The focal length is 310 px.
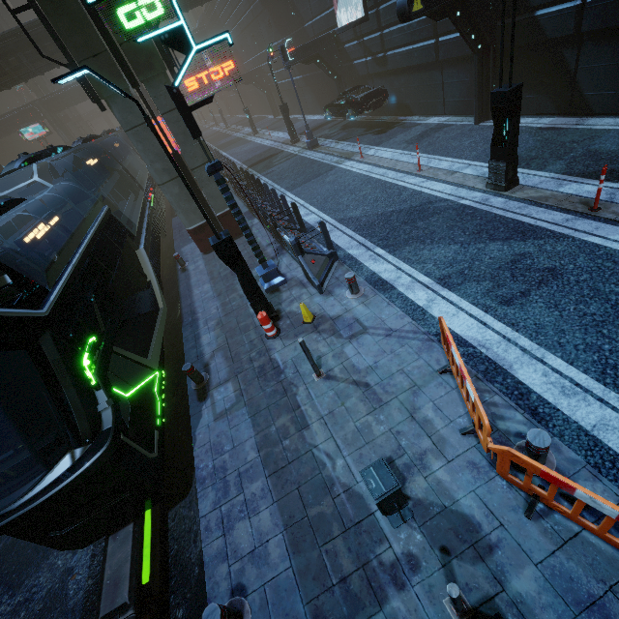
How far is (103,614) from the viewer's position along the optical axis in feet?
15.4

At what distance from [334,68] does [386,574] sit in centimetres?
2539

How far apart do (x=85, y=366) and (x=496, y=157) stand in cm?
1033

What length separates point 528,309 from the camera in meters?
5.62

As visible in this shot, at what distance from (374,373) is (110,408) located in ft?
14.1

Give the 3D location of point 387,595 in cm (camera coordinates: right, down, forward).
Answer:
(88, 325, 352)

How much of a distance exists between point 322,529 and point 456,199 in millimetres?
9068

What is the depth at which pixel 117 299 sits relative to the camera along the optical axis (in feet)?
21.5

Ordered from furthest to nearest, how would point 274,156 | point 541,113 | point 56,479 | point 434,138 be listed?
point 274,156 > point 434,138 > point 541,113 > point 56,479

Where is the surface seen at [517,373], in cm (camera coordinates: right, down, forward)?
(326, 101, 484)

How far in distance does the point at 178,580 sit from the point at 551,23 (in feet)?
56.8

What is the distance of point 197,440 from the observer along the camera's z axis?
6.00 m

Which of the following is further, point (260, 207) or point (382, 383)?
point (260, 207)

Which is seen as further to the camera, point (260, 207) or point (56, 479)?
point (260, 207)

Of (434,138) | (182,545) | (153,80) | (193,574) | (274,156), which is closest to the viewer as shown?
(193,574)

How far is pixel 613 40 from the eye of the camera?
8836mm

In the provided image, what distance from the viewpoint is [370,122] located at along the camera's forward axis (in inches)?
767

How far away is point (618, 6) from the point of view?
27.1 feet

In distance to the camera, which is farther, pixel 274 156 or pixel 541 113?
pixel 274 156

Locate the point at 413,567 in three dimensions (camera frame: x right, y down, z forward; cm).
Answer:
(121, 301, 361)

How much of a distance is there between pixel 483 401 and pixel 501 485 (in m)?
1.17

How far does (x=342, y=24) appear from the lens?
17.8 meters

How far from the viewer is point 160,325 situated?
8523mm
